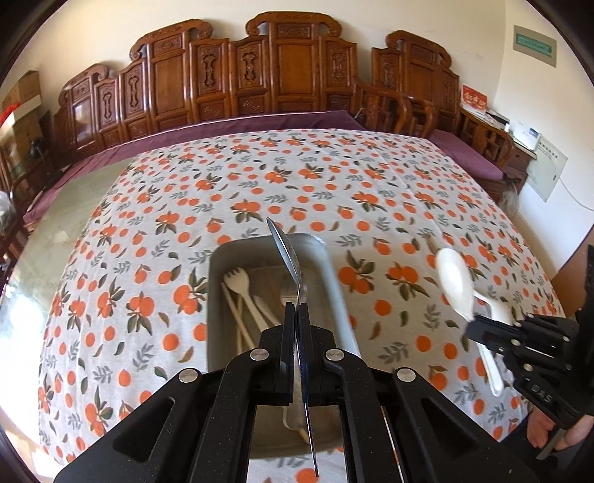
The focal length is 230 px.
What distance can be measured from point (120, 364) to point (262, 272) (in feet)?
0.714

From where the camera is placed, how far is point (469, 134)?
1036 millimetres

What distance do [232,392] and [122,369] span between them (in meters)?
0.239

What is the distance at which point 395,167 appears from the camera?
0.474m

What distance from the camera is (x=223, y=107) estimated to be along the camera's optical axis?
3.317 ft

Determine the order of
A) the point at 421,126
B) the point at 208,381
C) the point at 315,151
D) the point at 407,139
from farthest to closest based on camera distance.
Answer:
the point at 421,126, the point at 407,139, the point at 315,151, the point at 208,381

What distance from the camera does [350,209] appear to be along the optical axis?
1.183ft

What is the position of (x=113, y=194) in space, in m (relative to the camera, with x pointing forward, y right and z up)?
(0.404, -0.439, 0.140)

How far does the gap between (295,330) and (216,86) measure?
4.311 feet

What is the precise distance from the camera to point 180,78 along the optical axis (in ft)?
2.799

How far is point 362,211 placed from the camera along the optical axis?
1.181 feet

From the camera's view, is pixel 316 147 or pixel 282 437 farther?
pixel 316 147

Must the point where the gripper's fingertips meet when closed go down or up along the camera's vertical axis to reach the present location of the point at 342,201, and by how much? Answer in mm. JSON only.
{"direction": "up", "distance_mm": 122}

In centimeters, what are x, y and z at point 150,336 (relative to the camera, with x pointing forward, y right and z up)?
(21.3, -17.1, -9.7)

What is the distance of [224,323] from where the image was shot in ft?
0.740

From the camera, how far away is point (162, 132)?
101.3cm

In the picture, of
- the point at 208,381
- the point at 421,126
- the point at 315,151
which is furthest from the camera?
the point at 421,126

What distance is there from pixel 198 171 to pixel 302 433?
0.491m

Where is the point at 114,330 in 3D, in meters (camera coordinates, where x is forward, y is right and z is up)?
(0.211, -0.232, -0.099)

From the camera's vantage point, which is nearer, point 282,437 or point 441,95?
point 282,437

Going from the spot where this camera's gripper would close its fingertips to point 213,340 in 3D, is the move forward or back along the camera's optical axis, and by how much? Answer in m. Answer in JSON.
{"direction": "forward", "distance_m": 0.049}

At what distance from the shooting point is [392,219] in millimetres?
350

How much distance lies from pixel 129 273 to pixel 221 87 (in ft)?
3.755

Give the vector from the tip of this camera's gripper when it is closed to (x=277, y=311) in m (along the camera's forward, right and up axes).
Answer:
(0.113, -0.021, -0.029)

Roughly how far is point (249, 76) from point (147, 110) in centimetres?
62.2

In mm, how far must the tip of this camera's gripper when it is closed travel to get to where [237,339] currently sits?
119

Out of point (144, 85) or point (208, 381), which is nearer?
point (208, 381)
